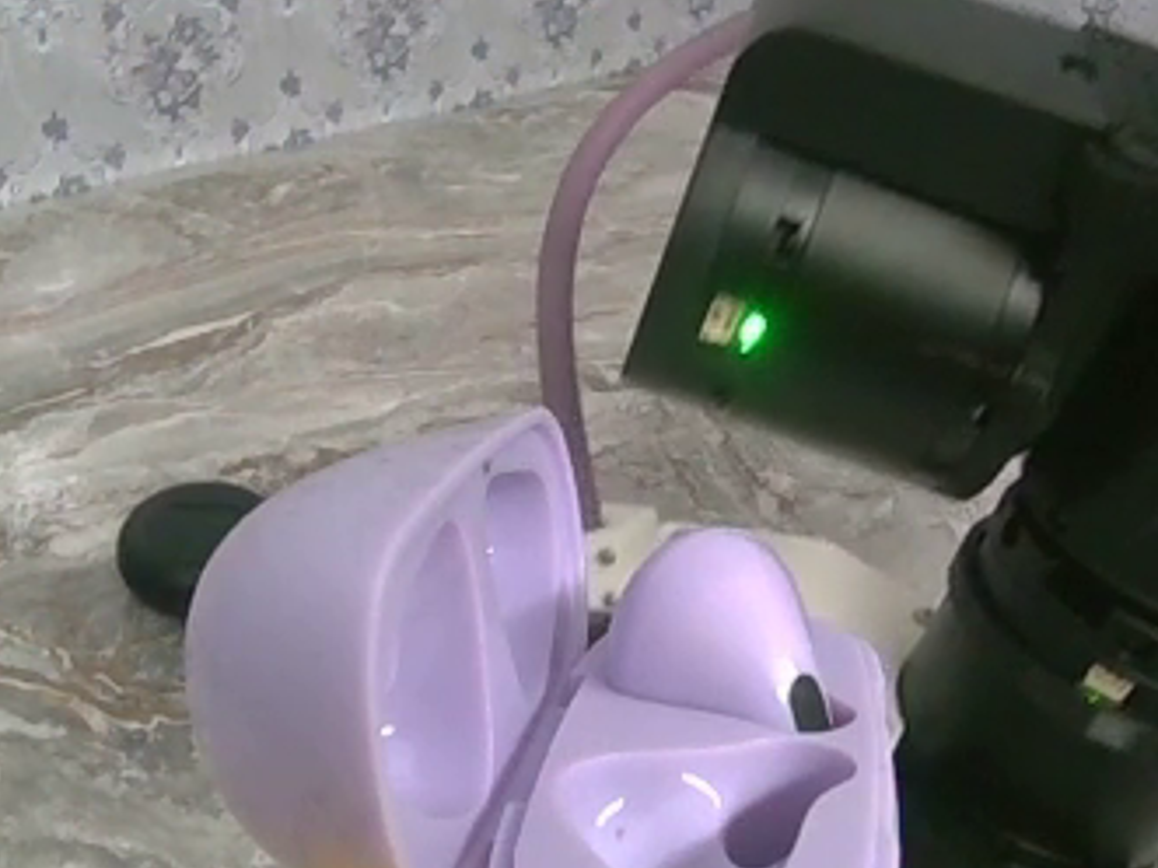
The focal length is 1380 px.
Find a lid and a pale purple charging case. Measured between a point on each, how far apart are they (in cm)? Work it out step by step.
Lid: at (386, 624), depth ≈ 6.6 cm
Pale purple charging case: at (418, 736), depth ≈ 7.5 cm
Difference across the image ≈ 0.7 cm
Depth difference = 7.5 - 6.6 = 0.9 cm
Distance = √(difference across the image² + depth difference²) = √(0.7² + 0.9²) = 1.1 cm
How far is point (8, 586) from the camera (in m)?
0.402
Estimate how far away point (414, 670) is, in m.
0.075
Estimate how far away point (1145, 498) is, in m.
0.209
